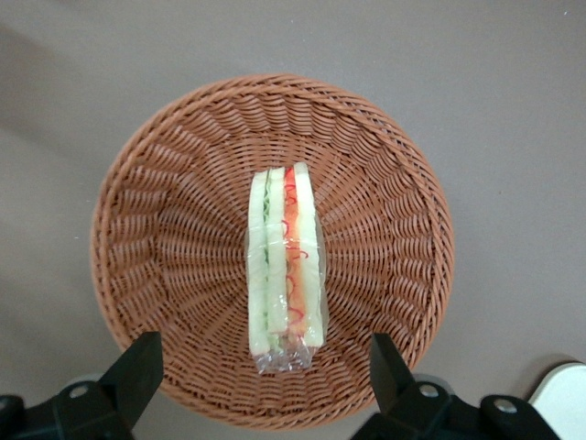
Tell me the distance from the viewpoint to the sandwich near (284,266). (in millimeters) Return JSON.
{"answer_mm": 227}
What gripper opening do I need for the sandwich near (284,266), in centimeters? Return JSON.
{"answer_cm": 5.3}
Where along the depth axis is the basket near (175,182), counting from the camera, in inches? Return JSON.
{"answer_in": 12.6}
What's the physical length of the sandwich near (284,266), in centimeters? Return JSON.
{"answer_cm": 13.7}
